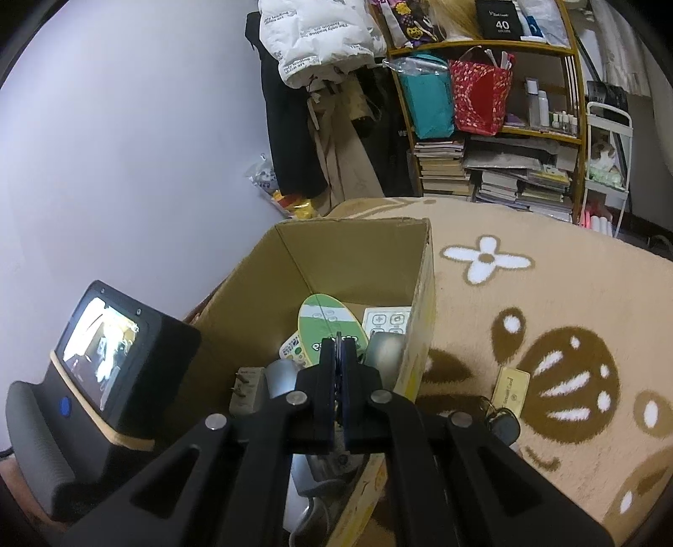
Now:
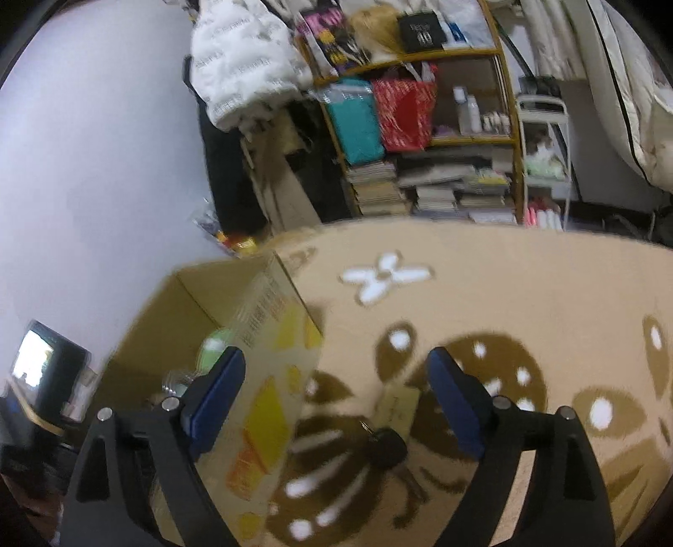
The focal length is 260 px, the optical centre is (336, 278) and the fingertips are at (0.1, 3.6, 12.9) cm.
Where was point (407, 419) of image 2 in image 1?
[520, 401]
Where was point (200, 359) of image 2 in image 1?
[298, 327]
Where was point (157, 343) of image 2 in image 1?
[251, 307]
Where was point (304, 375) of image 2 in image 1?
[426, 352]
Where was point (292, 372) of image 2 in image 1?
[423, 348]
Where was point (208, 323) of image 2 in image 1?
[303, 287]
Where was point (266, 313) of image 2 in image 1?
[426, 287]
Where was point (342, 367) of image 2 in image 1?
[457, 345]
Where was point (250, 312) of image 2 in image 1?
[422, 284]
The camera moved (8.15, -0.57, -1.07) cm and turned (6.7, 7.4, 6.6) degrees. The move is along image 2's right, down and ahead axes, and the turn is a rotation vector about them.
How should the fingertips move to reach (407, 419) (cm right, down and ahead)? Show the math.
Same point in image 1: (520, 401)
Lens distortion: too large to triangulate
Depth by eye ~ 16.5 cm
Right of the camera ~ 5.2 cm
Down from the camera ~ 10.3 cm
Offset = (right, down, depth) - fingertips = (5.2, 10.3, 16.5) - (0.1, 3.6, 12.9) = (5.1, 6.7, 3.6) cm
Between the fingers? no
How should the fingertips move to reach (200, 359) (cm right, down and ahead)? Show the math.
Same point in image 1: (298, 327)
Lens distortion: too large to triangulate
Depth by eye ~ 25.2 cm
Right of the camera ~ -15.3 cm
Down from the camera ~ 9.0 cm
Offset = (right, down, depth) - fingertips = (-15.3, 9.0, 25.2) - (0.1, 3.6, 12.9) = (-15.4, 5.4, 12.3) cm
Between the fingers? no
